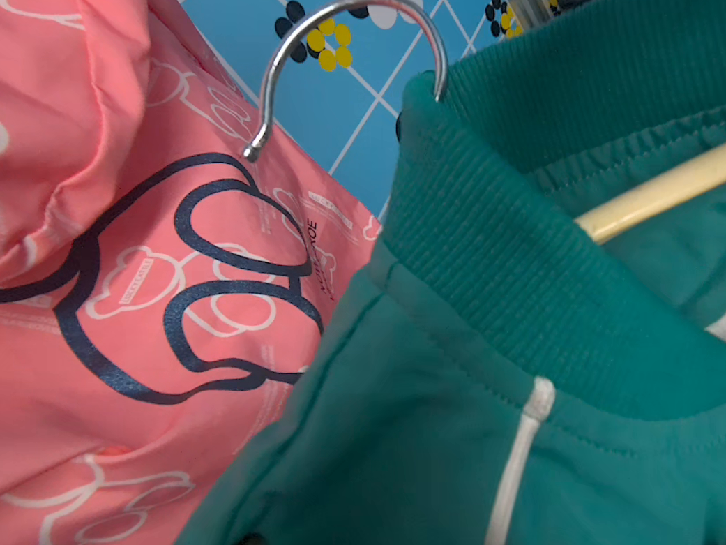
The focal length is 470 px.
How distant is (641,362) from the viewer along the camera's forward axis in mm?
86

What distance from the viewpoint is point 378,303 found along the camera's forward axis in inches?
3.77

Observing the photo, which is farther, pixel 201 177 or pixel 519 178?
pixel 201 177

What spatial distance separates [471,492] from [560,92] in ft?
0.288

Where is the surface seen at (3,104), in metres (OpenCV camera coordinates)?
(-0.097, -0.044, 0.165)

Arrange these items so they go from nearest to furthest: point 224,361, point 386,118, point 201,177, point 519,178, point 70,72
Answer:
point 519,178 → point 70,72 → point 224,361 → point 201,177 → point 386,118

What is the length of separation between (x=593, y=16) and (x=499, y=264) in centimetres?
6.1

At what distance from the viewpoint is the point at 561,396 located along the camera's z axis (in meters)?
0.086

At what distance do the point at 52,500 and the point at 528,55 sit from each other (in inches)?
7.91

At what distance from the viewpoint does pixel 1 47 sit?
167 mm

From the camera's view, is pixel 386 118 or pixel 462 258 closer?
pixel 462 258

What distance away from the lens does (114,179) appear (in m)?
0.191

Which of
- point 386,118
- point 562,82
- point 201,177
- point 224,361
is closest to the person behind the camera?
point 562,82

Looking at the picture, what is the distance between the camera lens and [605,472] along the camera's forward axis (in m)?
0.086

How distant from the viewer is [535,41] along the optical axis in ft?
0.351

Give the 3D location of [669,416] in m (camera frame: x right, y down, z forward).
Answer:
(0.067, 0.030, 0.089)

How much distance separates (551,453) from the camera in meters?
0.086

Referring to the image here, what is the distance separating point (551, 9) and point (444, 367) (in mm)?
759

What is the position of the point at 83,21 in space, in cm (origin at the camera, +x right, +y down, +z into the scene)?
(-8.3, -7.3, 17.7)

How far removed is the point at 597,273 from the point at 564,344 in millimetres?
14

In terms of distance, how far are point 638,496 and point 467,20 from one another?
67.9 cm

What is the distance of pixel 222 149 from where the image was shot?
9.80 inches

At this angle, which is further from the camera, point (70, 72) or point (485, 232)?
point (70, 72)
